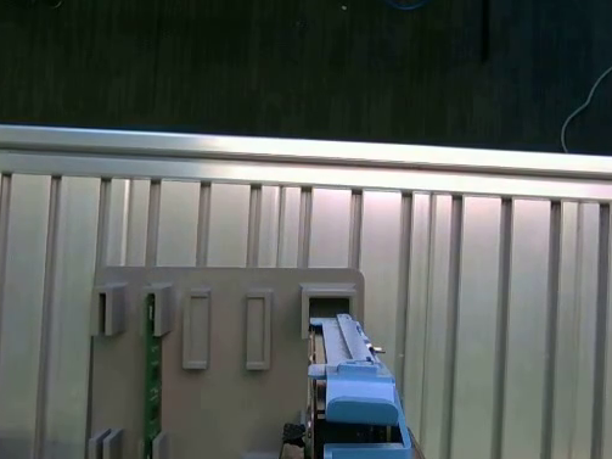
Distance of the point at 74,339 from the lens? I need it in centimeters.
37.4 centimeters
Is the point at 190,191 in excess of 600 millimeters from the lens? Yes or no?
no
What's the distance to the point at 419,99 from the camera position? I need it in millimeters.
1170 millimeters
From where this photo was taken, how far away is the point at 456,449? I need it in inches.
14.5 inches
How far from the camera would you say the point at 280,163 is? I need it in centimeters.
38.0 centimeters
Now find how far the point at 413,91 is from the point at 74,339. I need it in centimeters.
100.3 centimeters
